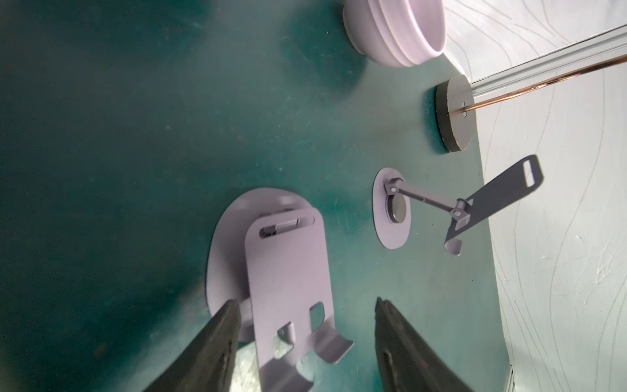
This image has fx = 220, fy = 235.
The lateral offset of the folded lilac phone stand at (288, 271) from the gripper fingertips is 12 mm to the left.
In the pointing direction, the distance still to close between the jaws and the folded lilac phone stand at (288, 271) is 29 mm.
